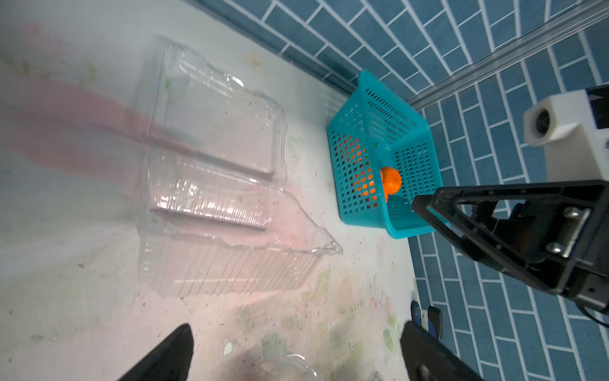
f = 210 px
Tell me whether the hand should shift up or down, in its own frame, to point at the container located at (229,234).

down

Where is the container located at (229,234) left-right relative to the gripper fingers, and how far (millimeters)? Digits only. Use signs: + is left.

83

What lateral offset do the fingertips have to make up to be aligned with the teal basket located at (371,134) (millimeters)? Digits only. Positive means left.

-116

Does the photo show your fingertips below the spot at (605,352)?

no

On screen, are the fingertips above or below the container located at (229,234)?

below

